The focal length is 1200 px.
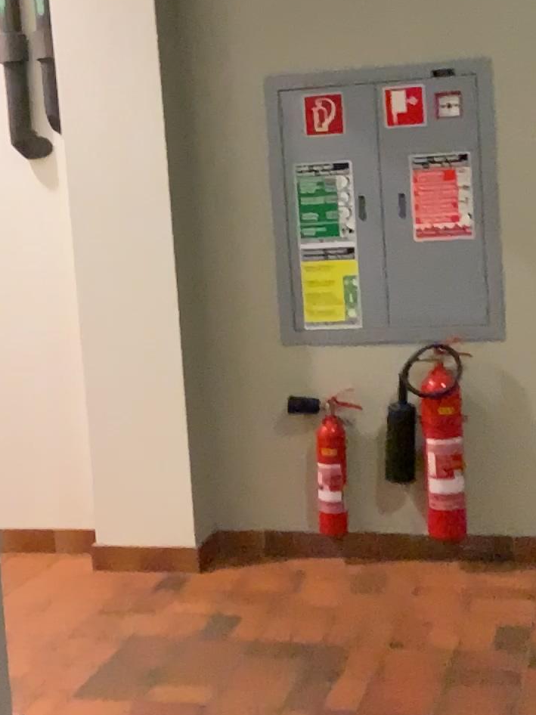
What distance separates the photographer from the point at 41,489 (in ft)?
15.5

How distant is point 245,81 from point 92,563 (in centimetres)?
183

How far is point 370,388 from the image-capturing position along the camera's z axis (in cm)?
425

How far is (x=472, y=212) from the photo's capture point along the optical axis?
4.04 m

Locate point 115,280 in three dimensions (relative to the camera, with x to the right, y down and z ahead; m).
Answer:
(-0.54, -0.28, 4.28)

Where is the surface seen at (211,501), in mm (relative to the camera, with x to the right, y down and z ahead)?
(-207, 525, 4483)

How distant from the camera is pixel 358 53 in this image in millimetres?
4071

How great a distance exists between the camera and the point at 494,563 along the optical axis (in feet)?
13.5

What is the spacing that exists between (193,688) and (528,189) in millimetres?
1911

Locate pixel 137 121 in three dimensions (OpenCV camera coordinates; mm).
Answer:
(-452, -819, 4149)

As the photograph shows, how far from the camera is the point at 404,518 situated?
14.0 feet

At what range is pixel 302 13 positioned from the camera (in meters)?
4.10

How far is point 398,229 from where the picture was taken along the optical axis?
163 inches

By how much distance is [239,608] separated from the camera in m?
3.92
